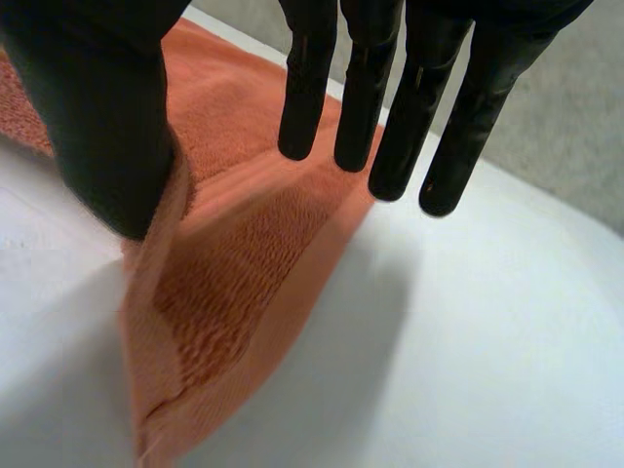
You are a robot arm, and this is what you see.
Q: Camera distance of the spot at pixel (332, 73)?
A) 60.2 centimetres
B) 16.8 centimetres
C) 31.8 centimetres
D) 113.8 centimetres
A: A
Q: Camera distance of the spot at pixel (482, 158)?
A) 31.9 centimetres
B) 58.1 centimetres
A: B
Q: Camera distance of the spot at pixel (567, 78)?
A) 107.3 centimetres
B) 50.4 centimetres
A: B
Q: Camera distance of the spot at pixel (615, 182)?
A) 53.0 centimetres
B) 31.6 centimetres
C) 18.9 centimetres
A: A
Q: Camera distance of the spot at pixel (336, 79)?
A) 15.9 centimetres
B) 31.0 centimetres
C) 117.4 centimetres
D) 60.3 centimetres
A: D
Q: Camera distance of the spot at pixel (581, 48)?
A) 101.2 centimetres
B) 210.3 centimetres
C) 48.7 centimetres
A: C
